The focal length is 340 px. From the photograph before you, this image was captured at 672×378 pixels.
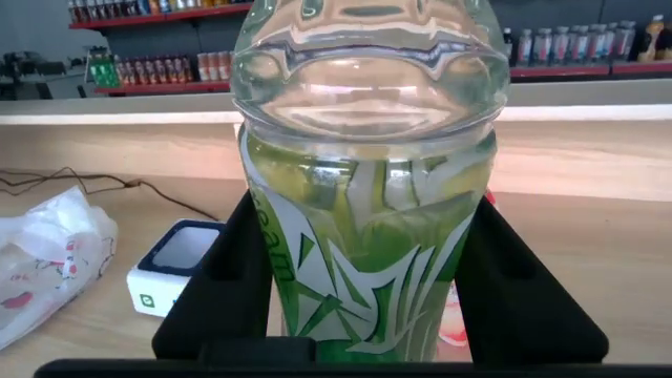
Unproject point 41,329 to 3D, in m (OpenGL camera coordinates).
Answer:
(-0.335, -0.158, -0.386)

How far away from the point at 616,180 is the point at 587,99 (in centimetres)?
14.7

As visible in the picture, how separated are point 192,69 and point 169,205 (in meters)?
1.914

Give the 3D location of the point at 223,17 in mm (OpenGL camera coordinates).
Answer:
(-717, 1098, -2153)

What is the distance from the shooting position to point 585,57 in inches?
64.71

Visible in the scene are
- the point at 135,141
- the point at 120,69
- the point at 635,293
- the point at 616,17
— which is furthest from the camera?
the point at 120,69

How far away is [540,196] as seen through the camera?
52.1 centimetres

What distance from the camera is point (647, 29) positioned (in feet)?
5.105

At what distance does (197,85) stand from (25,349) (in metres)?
2.035

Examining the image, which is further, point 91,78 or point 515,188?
point 91,78

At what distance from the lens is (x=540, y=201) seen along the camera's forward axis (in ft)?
1.678

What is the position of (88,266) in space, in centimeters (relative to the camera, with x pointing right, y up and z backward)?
(-32.4, -9.9, -44.4)

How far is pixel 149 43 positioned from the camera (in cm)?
233.3

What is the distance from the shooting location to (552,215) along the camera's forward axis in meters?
0.479

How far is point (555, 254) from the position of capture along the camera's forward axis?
1.360 ft

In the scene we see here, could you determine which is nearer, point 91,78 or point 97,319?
point 97,319

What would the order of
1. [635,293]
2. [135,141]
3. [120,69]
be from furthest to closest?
1. [120,69]
2. [135,141]
3. [635,293]

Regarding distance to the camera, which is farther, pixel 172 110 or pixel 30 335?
pixel 172 110

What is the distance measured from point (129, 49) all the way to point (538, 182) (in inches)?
107.89

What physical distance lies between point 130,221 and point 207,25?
2017mm

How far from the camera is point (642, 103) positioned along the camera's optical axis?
1.247 feet

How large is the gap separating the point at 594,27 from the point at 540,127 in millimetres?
1611

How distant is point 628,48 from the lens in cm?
161.0
